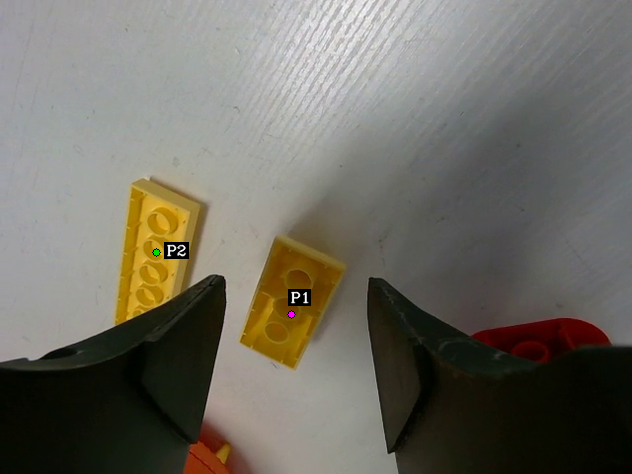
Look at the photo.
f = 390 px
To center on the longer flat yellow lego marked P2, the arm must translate left.
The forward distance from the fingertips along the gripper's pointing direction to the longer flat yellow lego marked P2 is 4cm.
